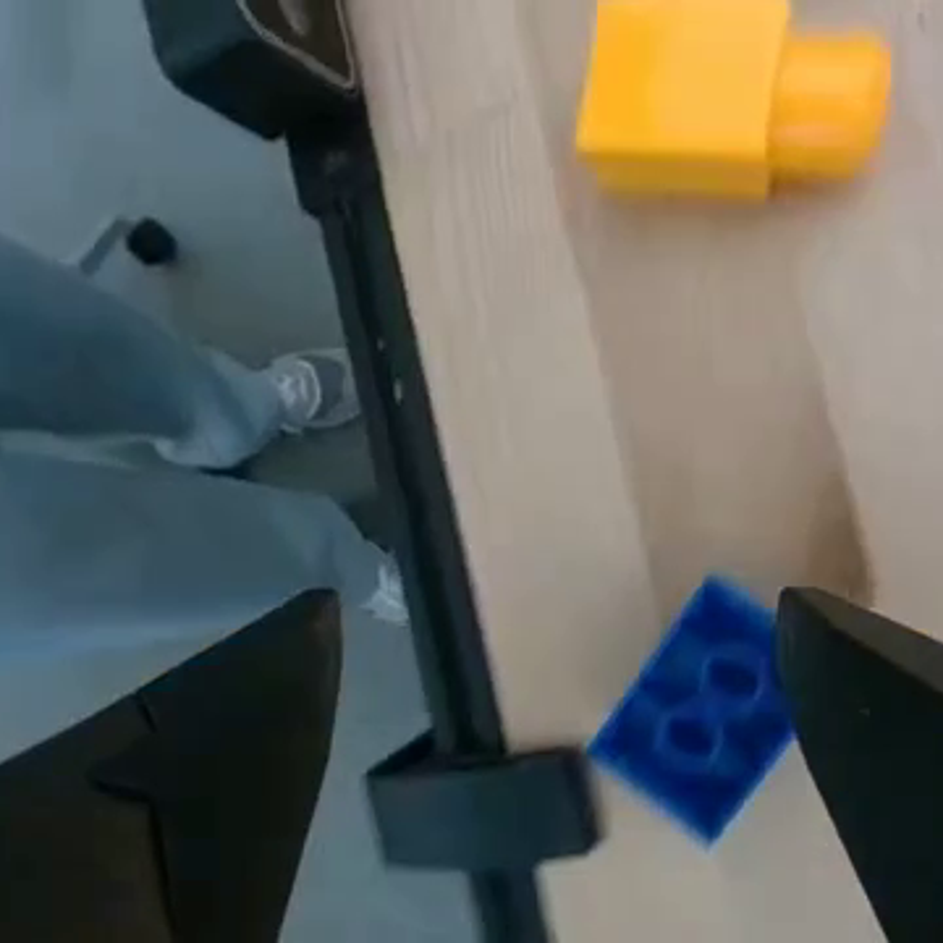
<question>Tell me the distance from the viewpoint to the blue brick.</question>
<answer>Roughly 17.4 centimetres from the viewpoint.</answer>
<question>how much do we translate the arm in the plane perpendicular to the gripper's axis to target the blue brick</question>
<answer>The move is 3.5 centimetres right and 5.0 centimetres down.</answer>
